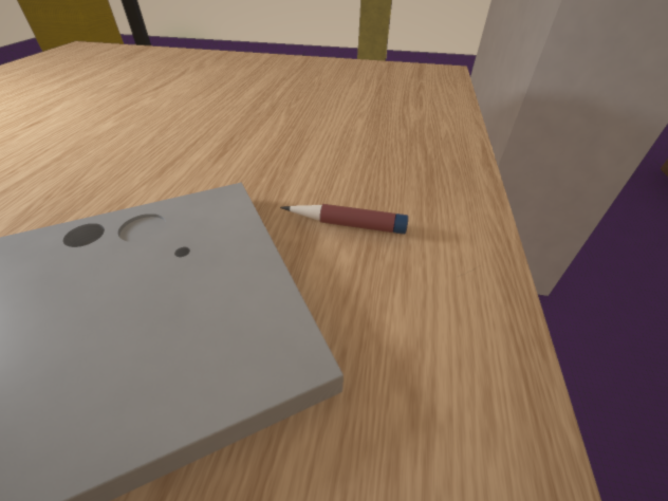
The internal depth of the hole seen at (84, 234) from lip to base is 1.5 centimetres.
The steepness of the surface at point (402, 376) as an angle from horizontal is 0°.
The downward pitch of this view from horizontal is 43°.
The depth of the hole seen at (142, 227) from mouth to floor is 0.3 centimetres.
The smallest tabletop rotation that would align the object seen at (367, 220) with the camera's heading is 79°.
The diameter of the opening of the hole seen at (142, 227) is 3.4 centimetres.
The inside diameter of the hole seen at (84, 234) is 2.8 centimetres.
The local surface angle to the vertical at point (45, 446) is 90°.
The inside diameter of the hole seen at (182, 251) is 1.1 centimetres.
